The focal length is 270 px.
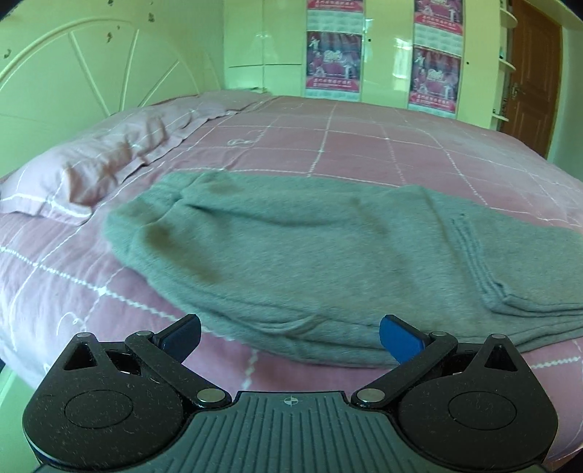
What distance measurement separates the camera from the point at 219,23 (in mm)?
1315

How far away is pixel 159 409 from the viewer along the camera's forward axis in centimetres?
5.2

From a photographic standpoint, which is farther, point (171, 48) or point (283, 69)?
point (283, 69)

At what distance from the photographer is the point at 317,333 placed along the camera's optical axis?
0.484 ft

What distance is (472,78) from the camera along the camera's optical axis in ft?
4.41

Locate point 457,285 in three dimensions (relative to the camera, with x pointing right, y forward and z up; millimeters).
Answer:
(141, 201, -28)

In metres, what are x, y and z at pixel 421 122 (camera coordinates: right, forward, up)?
(0.507, 0.886, 0.503)

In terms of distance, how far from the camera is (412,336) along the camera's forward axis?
0.10m

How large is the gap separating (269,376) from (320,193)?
0.19 metres

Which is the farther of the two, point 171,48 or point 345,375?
point 171,48

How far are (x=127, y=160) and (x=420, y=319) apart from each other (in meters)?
0.53

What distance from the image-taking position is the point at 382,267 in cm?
21.5

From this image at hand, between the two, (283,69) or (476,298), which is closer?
(476,298)

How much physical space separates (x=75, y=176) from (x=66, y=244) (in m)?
0.13

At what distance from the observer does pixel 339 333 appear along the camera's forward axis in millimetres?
147

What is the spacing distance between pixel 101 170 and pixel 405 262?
0.45 metres

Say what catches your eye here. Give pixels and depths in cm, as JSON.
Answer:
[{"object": "headboard", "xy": [91, 73], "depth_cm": 55.6}, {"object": "pillow", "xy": [84, 171], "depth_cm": 33.3}]

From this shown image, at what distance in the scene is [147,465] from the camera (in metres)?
0.04
